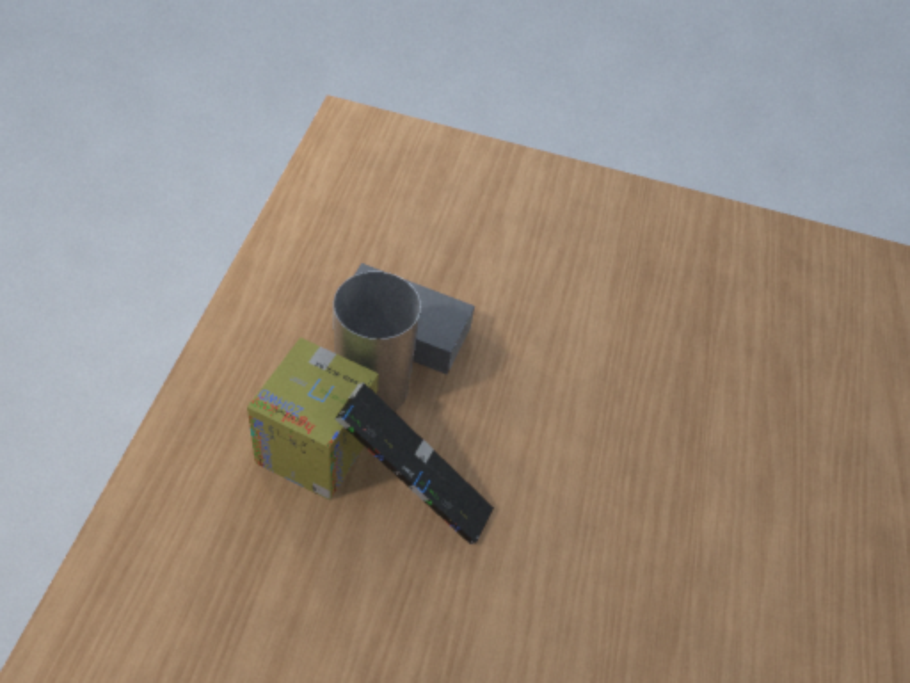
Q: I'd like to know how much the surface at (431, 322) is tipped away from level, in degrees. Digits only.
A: 0
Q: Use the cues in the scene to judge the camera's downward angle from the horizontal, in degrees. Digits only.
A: 53
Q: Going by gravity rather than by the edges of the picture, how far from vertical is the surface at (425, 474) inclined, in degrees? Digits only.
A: 53
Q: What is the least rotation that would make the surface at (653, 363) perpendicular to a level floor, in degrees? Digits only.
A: 90
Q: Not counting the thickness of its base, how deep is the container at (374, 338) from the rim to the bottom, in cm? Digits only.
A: 16.9
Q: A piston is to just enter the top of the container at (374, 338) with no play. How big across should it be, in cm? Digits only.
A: 9.8
